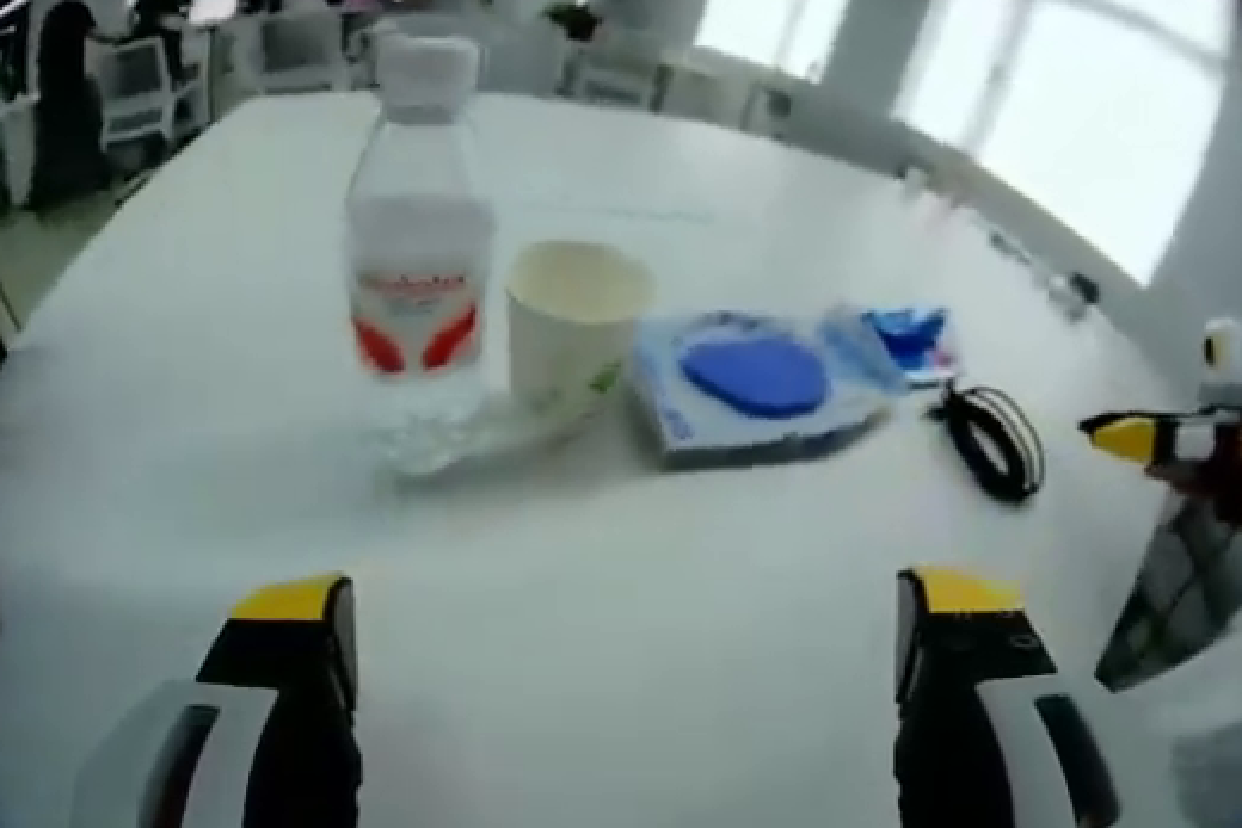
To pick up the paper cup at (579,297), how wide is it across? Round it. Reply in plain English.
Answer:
A grasp on the paper cup at (579,297) requires a jaw opening of about 5 cm.
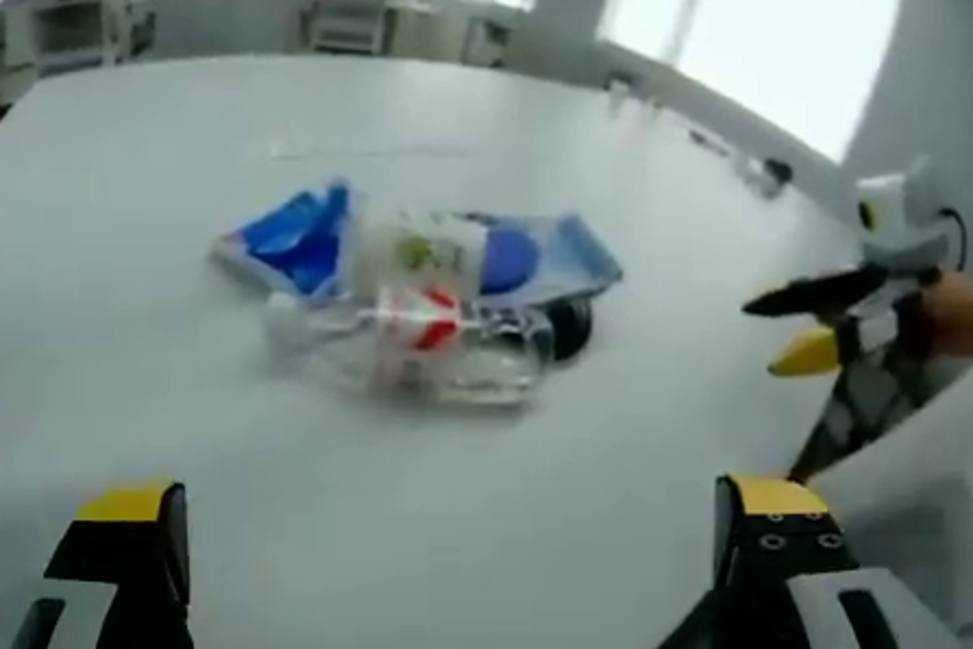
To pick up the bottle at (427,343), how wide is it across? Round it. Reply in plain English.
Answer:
A grasp on the bottle at (427,343) requires a jaw opening of about 6 cm.
